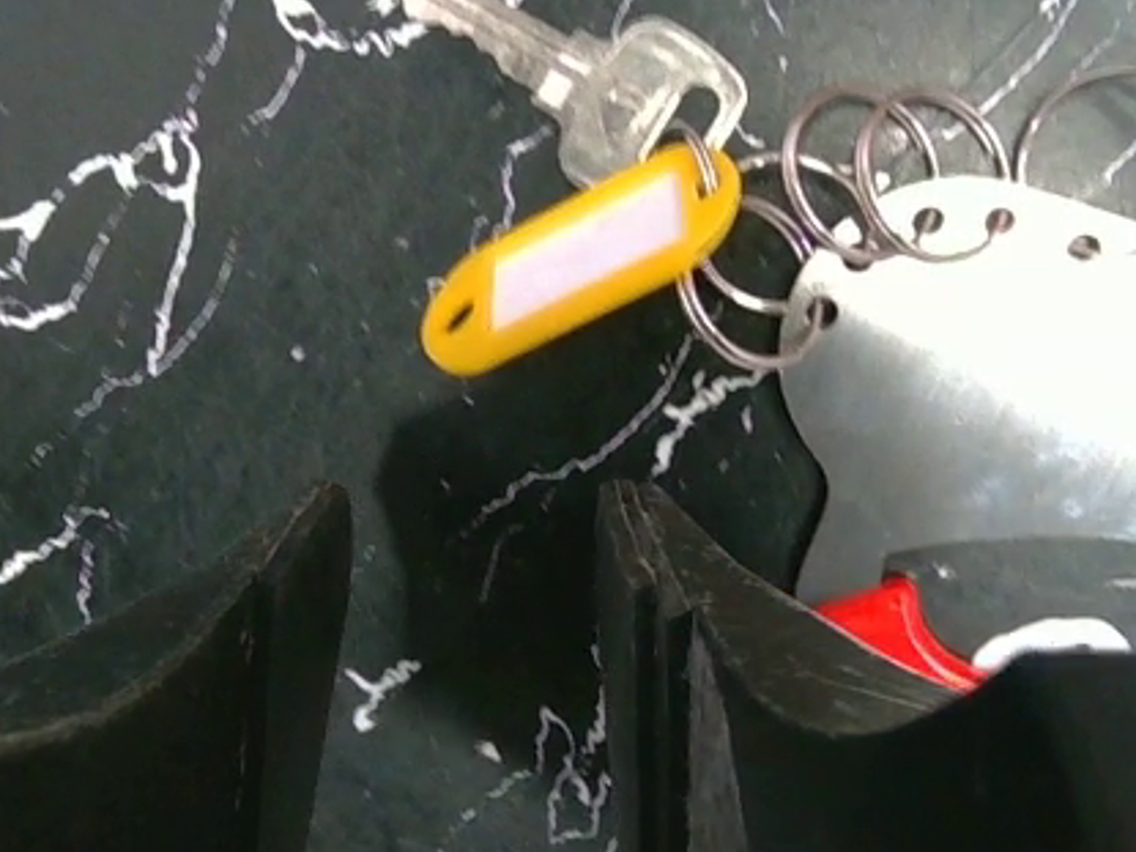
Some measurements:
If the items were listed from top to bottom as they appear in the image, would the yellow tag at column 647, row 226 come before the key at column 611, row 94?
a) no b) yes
a
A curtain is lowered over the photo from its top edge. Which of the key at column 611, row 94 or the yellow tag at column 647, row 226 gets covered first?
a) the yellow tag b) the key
b
